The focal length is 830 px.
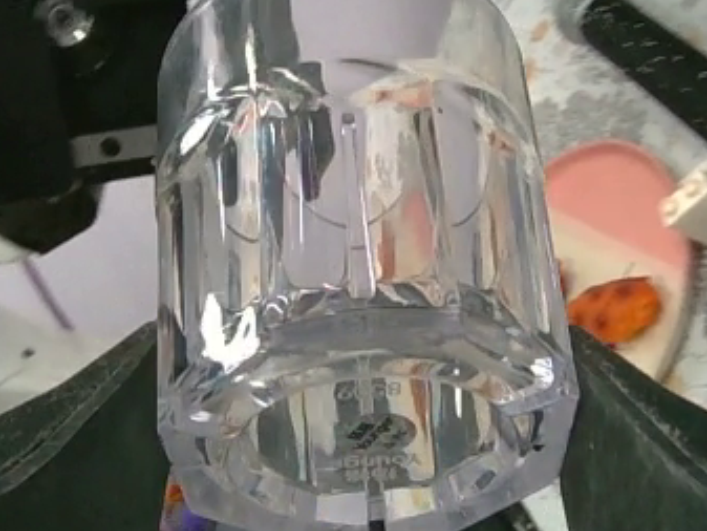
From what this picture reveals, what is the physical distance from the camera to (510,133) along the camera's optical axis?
0.138 meters

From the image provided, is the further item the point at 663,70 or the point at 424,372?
the point at 663,70

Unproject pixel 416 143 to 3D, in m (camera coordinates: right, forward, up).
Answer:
(0.010, 0.127, 0.019)

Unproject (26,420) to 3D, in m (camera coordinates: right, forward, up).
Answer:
(-0.038, 0.098, -0.018)

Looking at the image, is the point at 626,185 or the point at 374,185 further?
the point at 626,185

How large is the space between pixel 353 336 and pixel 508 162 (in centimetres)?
4.4

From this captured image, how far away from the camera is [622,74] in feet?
1.840

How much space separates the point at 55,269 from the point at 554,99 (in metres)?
0.543

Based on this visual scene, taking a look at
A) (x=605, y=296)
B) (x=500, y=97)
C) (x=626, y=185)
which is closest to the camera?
(x=500, y=97)

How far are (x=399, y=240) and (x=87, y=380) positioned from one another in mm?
47

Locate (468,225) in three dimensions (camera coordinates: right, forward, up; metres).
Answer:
(0.017, 0.121, 0.006)

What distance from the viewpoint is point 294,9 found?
0.477 feet

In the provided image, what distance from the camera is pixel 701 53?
0.455 meters

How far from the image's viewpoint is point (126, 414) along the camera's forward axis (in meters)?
0.108

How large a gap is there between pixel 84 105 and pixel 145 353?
13.6 centimetres

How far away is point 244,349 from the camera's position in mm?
111

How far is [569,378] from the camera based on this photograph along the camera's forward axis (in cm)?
11.8

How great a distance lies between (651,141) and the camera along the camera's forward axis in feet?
1.689

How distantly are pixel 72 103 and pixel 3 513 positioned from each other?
18.2 centimetres

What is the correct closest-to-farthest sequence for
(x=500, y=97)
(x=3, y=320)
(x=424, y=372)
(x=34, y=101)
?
(x=424, y=372)
(x=500, y=97)
(x=34, y=101)
(x=3, y=320)

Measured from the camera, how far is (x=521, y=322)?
0.115 metres

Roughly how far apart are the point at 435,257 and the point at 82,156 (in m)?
0.153

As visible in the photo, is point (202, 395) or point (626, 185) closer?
point (202, 395)
